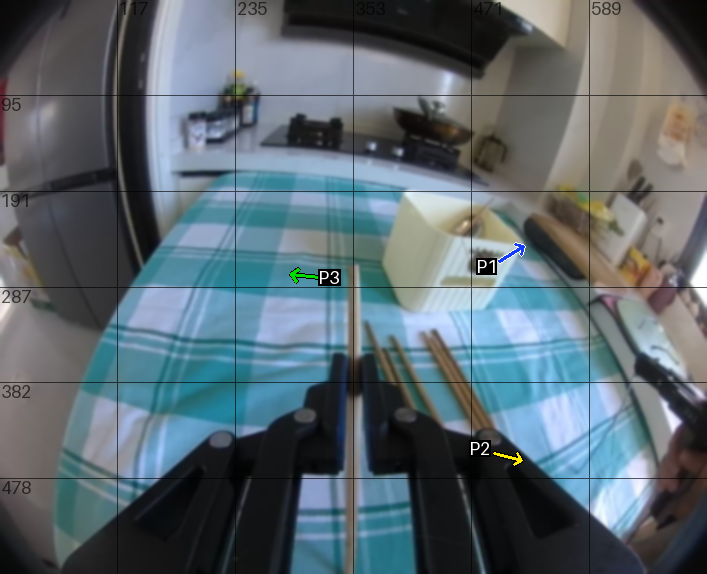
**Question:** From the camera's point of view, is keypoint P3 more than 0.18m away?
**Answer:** yep

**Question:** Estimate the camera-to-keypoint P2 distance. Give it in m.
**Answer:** 0.049m

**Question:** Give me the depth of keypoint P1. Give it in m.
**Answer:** 0.619m

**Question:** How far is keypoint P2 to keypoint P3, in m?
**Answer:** 0.352m

